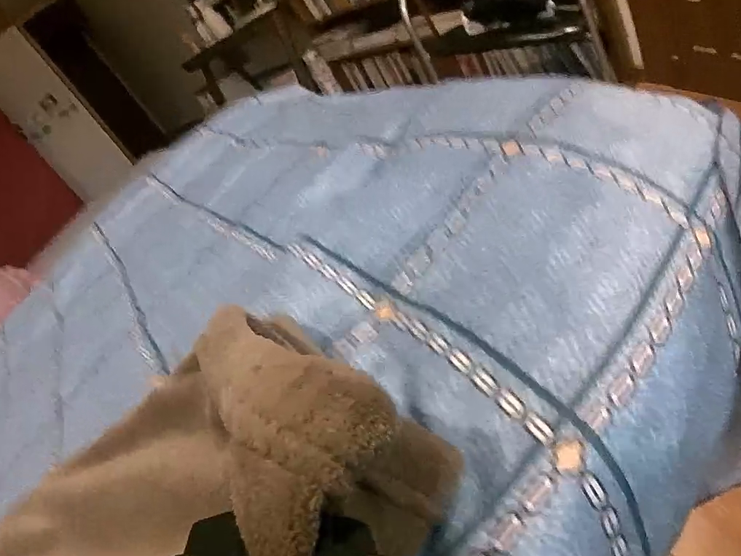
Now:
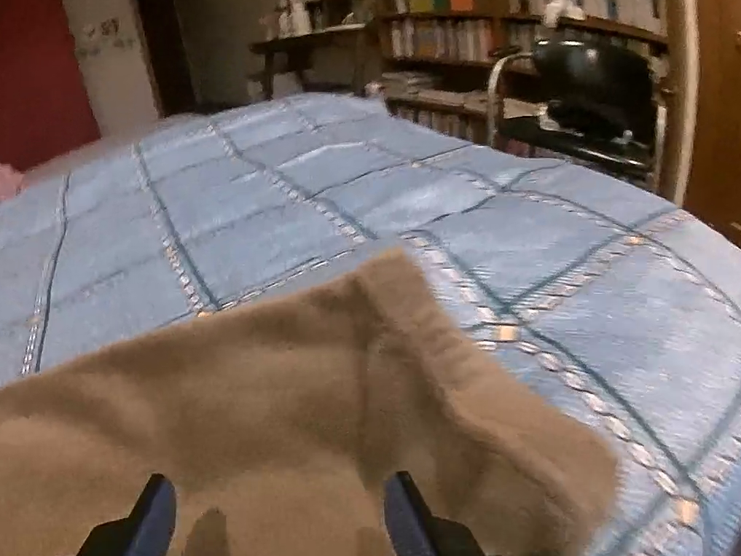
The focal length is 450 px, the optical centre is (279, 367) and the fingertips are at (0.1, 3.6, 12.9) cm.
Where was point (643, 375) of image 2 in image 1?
[518, 312]
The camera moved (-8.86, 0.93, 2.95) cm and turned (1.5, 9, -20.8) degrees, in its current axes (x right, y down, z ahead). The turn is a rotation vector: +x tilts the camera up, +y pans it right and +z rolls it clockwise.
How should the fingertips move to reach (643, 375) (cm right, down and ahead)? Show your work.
Match in image 1: (518, 312)
Lens distortion: too large to triangulate
Depth ~ 15.1 cm
Right of the camera ~ 16.1 cm
Down from the camera ~ 0.3 cm
From the fingertips = (right, down, depth) - fingertips = (16.1, 0.3, 15.1) - (0.1, 3.6, 12.9) = (16.0, -3.3, 2.2) cm
Would closing now pinch that exact spot? no
